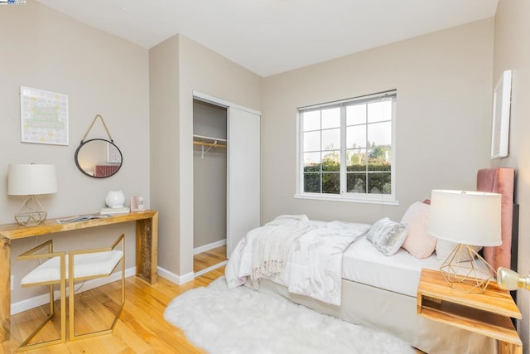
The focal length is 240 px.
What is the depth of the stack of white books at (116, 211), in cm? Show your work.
Edges: (99, 211), (130, 210)
Actual span ≈ 32.0 cm
Span in the image = √((130 - 99)² + (211 - 210)²) = 31 px
Distance from the camera = focal length · actual span / span in the image = 240 · 32.0 / 31 = 247.7 cm
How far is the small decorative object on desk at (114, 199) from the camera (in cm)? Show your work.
Edges: (105, 199), (125, 199)
Actual span ≈ 21.9 cm
Span in the image = 125 - 105 = 20 px
Distance from the camera = focal length · actual span / span in the image = 240 · 21.9 / 20 = 262.8 cm
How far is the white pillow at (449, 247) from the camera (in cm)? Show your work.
Edges: (436, 241), (481, 249)
Actual span ≈ 33.6 cm
Span in the image = √((481 - 436)² + (249 - 241)²) = 46 px
Distance from the camera = focal length · actual span / span in the image = 240 · 33.6 / 46 = 175.3 cm
